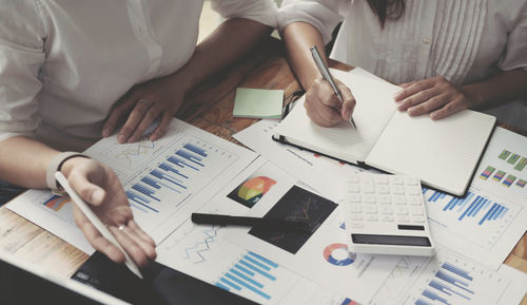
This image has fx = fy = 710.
Operator: Determine the physical width of the white pen at (96, 222).
Robot: 8 millimeters
Operator: Depth of the pen at (249, 222) from the viewer?
A: 810 millimeters
B: 367 millimeters
C: 247 millimeters
D: 545 millimeters
Robot: A
Operator: Planning a pinch grasp: is the white calculator narrower than the 59 millimeters finger gap?
A: Yes
B: No
Robot: B
Operator: How long is it, the open notebook?
A: 252 millimeters
B: 773 millimeters
C: 532 millimeters
D: 366 millimeters
Robot: A
Operator: How wide is the pen at (249, 222), so I know how far to open the claw?
A: 10 millimeters
B: 21 millimeters
C: 46 millimeters
Robot: A
Operator: What is the maximum extent of the pen at (249, 222)?
A: 134 millimeters
B: 287 millimeters
Robot: A
